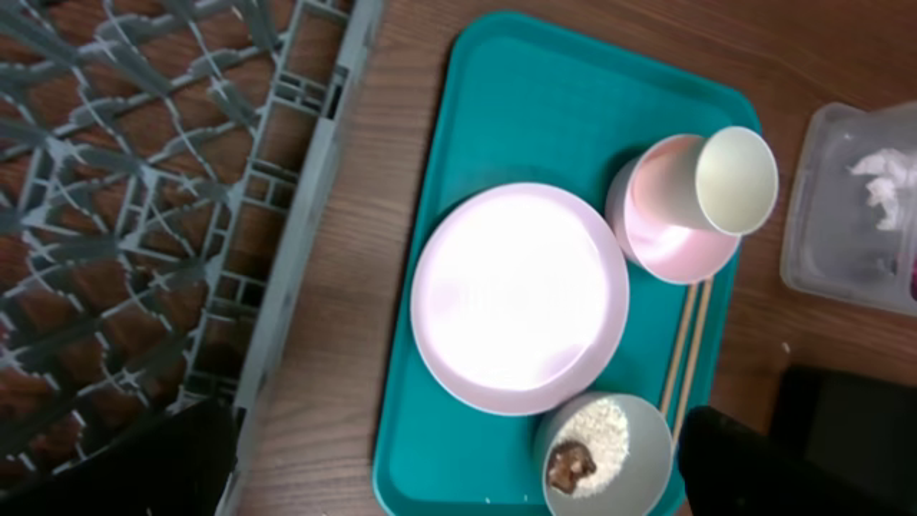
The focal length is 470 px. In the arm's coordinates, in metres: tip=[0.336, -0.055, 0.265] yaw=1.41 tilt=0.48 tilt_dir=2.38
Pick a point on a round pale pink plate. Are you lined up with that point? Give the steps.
Round pale pink plate: at (520, 291)
Spot straight below the gripper: (355, 279)
Offset right in the picture ≈ 0.131 m
Offset up in the picture ≈ -0.011 m
Picture right, in the arm's axes = (cos(yaw), sin(yaw)) = (cos(1.41), sin(1.41)) = (0.160, 0.987)
Picture up, in the arm's axes = (-sin(yaw), cos(yaw)) = (-0.987, 0.160)
Move = offset right · picture right + offset up · picture up = 0.131 · (0.160, 0.987) + (-0.011) · (-0.987, 0.160) = (0.032, 0.128) m
New position = tip + move = (0.336, -0.055) + (0.032, 0.128) = (0.368, 0.073) m
Length of the move = √(0.032² + 0.128²) = 0.132 m
Lined up (within 0.02 m)? 0.132 ≥ 0.02, so no
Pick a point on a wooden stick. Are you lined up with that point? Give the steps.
Wooden stick: at (685, 387)
Spot straight below the gripper: (355, 279)
Offset right in the picture ≈ 0.305 m
Offset up in the picture ≈ -0.109 m
Picture right, in the arm's axes = (cos(yaw), sin(yaw)) = (cos(1.41), sin(1.41)) = (0.160, 0.987)
Picture up, in the arm's axes = (-sin(yaw), cos(yaw)) = (-0.987, 0.160)
Move = offset right · picture right + offset up · picture up = 0.305 · (0.160, 0.987) + (-0.109) · (-0.987, 0.160) = (0.156, 0.284) m
New position = tip + move = (0.336, -0.055) + (0.156, 0.284) = (0.492, 0.229) m
Length of the move = √(0.156² + 0.284²) = 0.324 m
Lined up (within 0.02 m)? 0.324 ≥ 0.02, so no
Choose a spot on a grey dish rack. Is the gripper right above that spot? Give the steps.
Grey dish rack: at (161, 230)
Spot straight below the gripper: (355, 279)
Offset right in the picture ≈ -0.128 m
Offset up in the picture ≈ 0.037 m
Picture right, in the arm's axes = (cos(yaw), sin(yaw)) = (cos(1.41), sin(1.41)) = (0.160, 0.987)
Picture up, in the arm's axes = (-sin(yaw), cos(yaw)) = (-0.987, 0.160)
Move = offset right · picture right + offset up · picture up = -0.128 · (0.160, 0.987) + 0.037 · (-0.987, 0.160) = (-0.057, -0.120) m
New position = tip + move = (0.336, -0.055) + (-0.057, -0.120) = (0.279, -0.175) m
Length of the move = √((-0.057)² + (-0.120)²) = 0.133 m
Lined up (within 0.02 m)? 0.133 ≥ 0.02, so no
